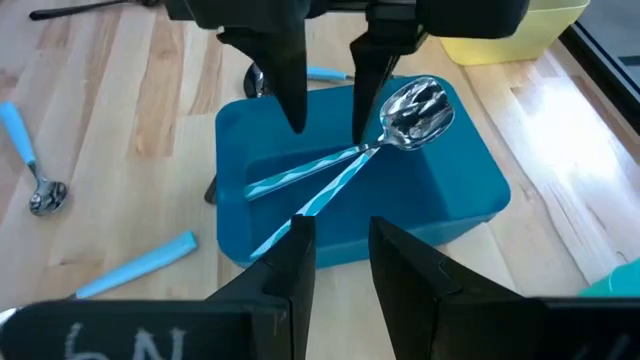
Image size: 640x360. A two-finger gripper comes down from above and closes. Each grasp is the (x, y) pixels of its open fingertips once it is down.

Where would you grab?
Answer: [[135, 248], [145, 290]]

